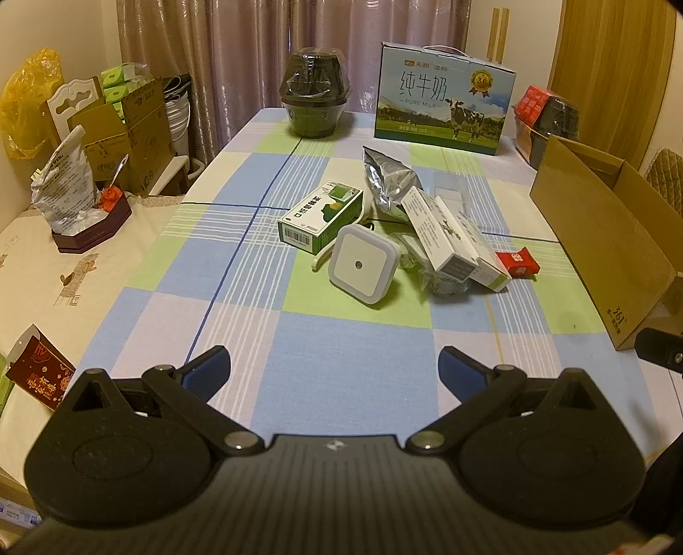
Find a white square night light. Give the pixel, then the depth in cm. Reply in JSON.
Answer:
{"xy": [363, 265], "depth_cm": 30.1}

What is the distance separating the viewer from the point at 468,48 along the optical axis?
108.2cm

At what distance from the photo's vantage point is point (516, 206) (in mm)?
467

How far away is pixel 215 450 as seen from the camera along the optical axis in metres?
0.058

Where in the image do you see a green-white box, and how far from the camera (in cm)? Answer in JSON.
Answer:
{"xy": [320, 216], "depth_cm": 36.9}

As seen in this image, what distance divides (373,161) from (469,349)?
0.307 metres

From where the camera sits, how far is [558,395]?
0.221 ft

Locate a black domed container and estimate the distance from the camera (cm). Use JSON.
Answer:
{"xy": [315, 98], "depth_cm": 51.7}

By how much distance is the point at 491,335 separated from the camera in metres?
0.290

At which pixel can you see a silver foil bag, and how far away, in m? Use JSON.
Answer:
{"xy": [386, 182], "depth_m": 0.418}

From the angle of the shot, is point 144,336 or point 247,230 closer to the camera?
point 144,336

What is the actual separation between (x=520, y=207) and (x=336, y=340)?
15.77 inches

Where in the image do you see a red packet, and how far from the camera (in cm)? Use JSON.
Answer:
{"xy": [518, 263], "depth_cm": 34.0}

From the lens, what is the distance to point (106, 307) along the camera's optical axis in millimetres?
614

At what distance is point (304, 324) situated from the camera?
29.4cm

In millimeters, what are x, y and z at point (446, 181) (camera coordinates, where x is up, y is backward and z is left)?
(153, -503, -187)

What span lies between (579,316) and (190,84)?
1.713 m

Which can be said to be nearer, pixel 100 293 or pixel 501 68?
pixel 501 68

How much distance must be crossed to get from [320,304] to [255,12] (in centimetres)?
152.5

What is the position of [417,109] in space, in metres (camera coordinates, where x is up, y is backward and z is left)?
(0.320, -0.560, -0.163)

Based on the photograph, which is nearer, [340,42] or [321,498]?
[321,498]

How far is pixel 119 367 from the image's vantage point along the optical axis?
0.242 m

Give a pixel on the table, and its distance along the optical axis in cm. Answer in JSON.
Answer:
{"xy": [342, 354], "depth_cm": 27.2}
